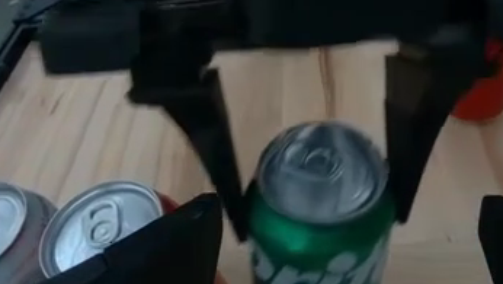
What distance separates the green can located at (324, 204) from the camera? In cm, please. Leave out the unit. Answer: 18.0
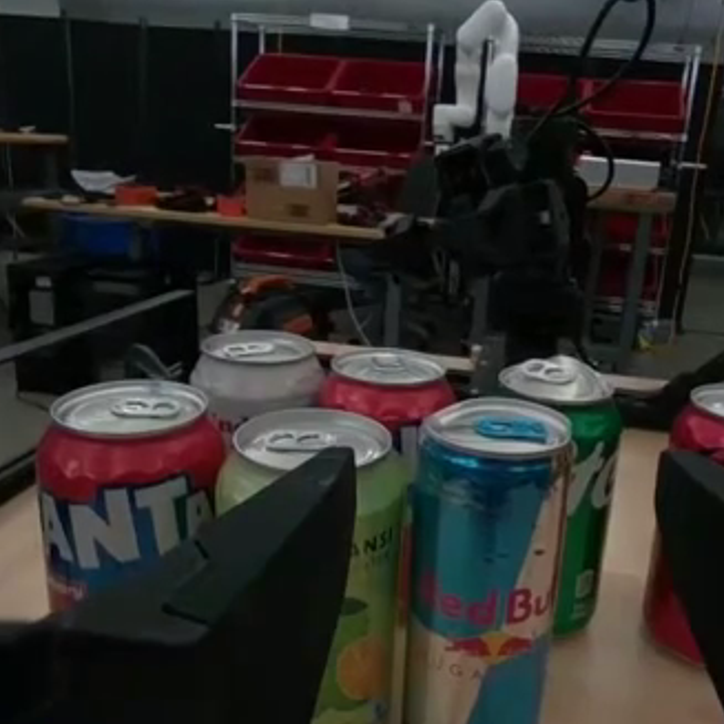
What distance separates the white can located at (257, 373) from the camera? In cm, please. Leave out the unit. Answer: 32.9
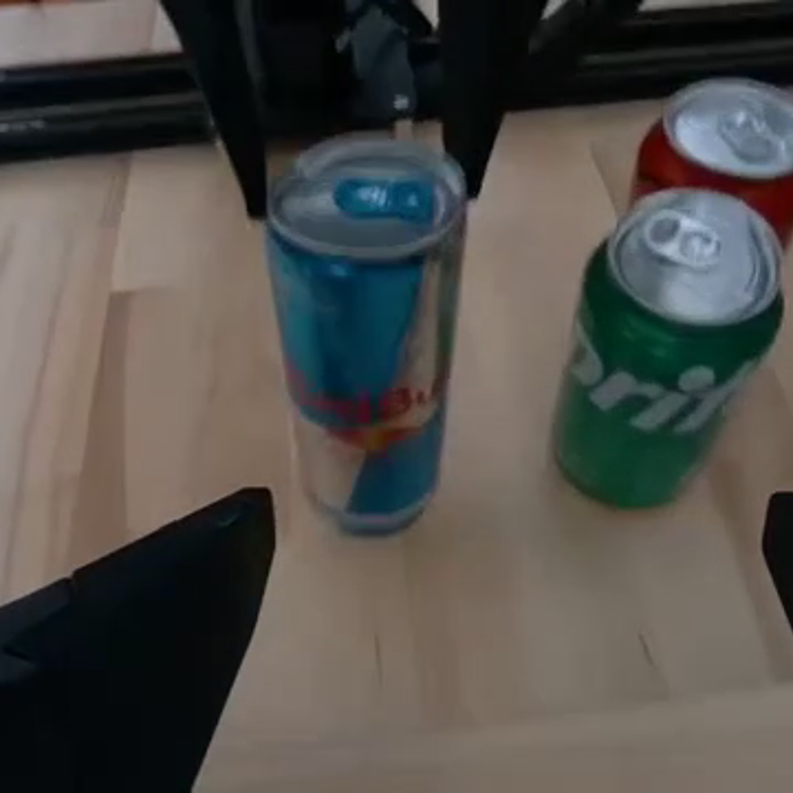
What distance separates the silver-topped can located at (366, 208) from the camera? In cm, please. Leave out the unit. Answer: 18.0
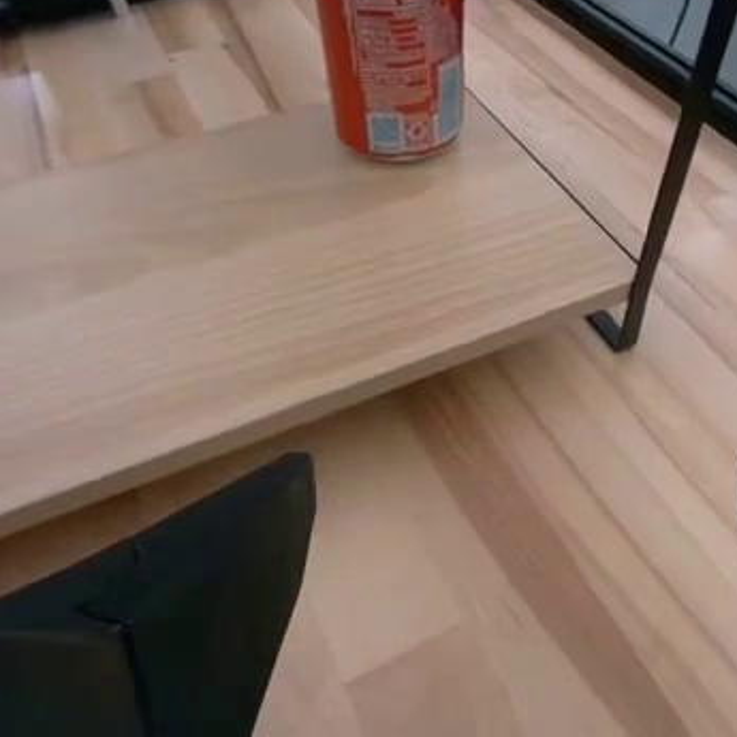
What distance separates the red can located at (387, 7) from the camera? In cm, please. Leave out the unit. Answer: 28.4
